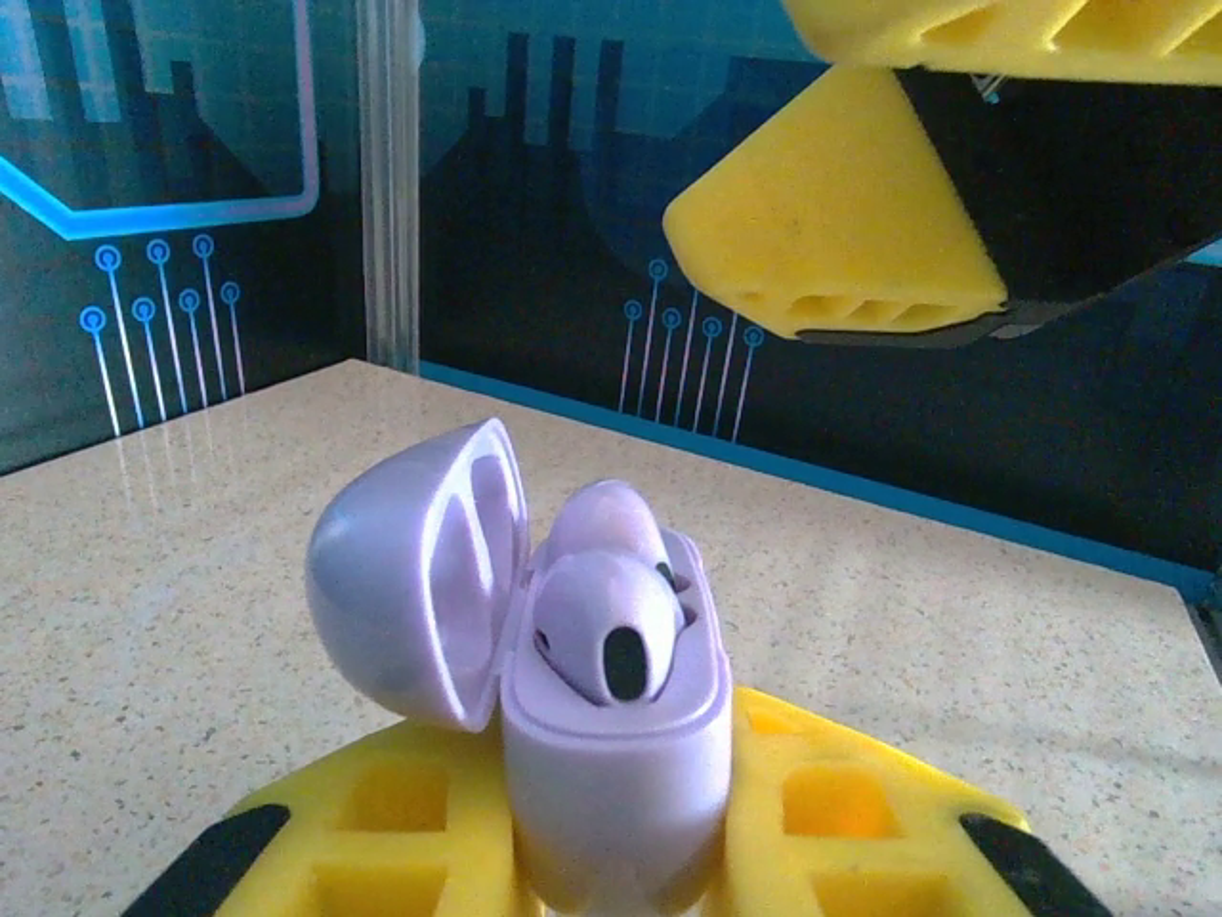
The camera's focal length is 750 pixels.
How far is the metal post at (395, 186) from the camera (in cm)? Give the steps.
Actual size ≈ 5.1 cm
Endpoints: (361, 187), (416, 186)
Apparent size = √((416 − 361)² + (187 − 186)²) = 55 px
Depth = focal length × actual size / apparent size = 750 × 5.1 / 55 = 69.5 cm
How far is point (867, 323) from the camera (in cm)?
14.0
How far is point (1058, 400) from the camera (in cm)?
53.5
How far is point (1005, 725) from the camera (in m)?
0.36
